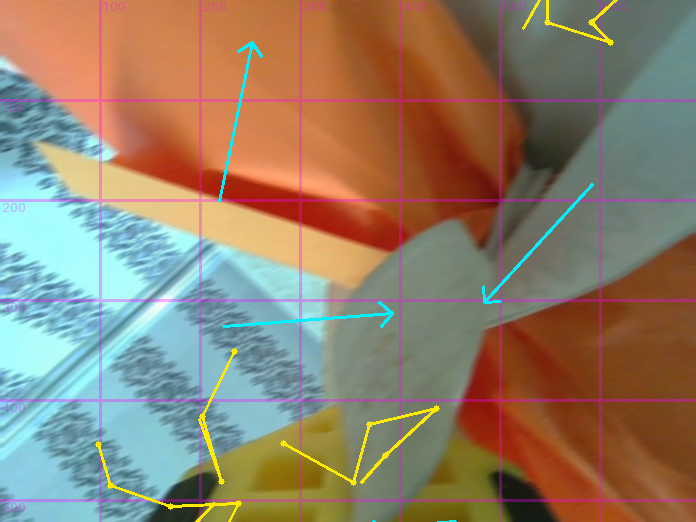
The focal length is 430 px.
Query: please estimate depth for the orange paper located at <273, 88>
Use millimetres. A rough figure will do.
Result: 66
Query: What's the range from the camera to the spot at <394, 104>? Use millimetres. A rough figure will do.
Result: 71
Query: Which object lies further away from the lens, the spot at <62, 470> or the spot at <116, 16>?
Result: spot at <62, 470>
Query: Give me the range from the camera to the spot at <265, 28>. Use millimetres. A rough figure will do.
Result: 63
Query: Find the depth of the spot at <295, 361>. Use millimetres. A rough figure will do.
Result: 691
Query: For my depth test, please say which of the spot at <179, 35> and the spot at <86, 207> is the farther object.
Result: spot at <86, 207>
